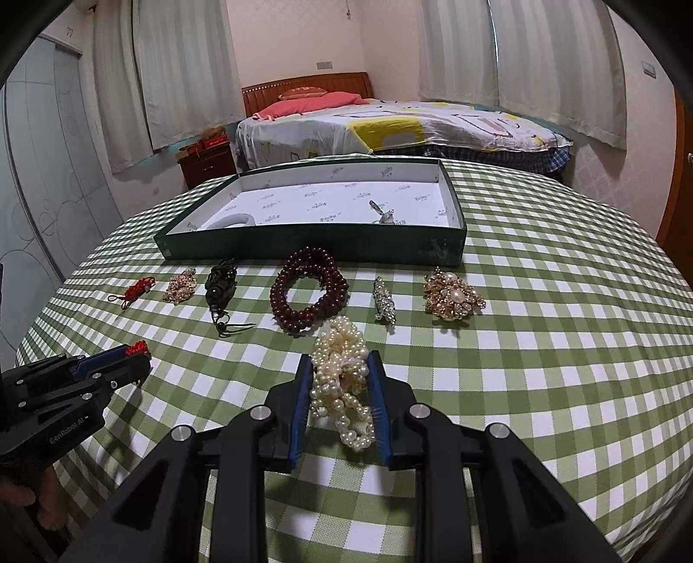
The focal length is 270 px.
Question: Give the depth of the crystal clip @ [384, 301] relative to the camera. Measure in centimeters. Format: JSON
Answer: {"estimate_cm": 17.5}

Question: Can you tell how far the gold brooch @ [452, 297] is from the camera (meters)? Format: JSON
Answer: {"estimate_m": 0.155}

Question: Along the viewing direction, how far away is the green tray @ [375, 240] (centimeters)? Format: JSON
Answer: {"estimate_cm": 20.0}

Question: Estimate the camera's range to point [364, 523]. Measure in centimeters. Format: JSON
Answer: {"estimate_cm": 8.3}

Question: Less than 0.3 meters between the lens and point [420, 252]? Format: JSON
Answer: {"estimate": true}

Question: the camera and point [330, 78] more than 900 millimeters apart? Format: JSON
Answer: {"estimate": true}

